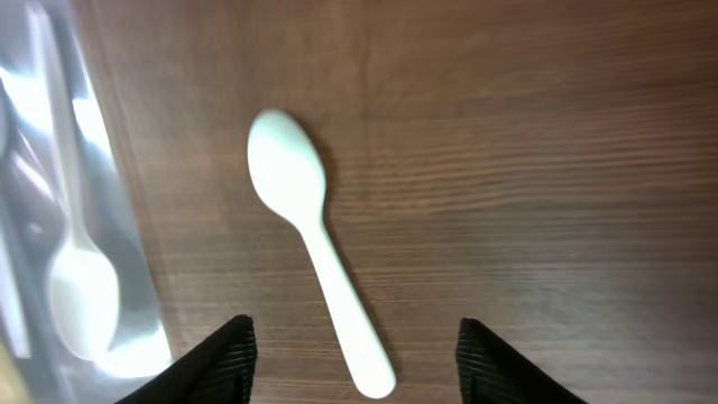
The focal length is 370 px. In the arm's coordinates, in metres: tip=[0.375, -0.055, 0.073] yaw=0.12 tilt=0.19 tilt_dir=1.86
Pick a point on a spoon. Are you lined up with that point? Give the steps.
Spoon: at (285, 163)
Spot straight below the gripper: (362, 228)
Error right in the picture ≈ -0.036 m
Error up in the picture ≈ 0.032 m
Picture right, in the arm's axes = (cos(yaw), sin(yaw)) = (cos(0.12), sin(0.12)) = (0.993, 0.120)
Picture up, in the arm's axes = (-sin(yaw), cos(yaw)) = (-0.120, 0.993)
Move = error right × picture right + error up × picture up = -0.036 × (0.993, 0.120) + 0.032 × (-0.120, 0.993) = (-0.040, 0.027) m
Goal = tip + move = (0.375, -0.055) + (-0.040, 0.027) = (0.335, -0.028) m
Length of the move = √((-0.040)² + 0.027²) = 0.048 m
Lined up (within 0.02 m)? 0.048 ≥ 0.02, so no
